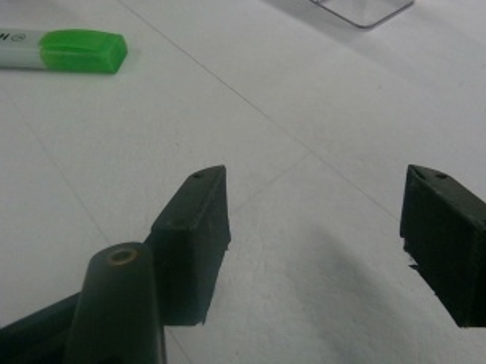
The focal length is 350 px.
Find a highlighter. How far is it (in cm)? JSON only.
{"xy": [35, 48], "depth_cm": 19.1}
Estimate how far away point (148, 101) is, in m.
0.186
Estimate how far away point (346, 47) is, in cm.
21.4
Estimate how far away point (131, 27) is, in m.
0.226
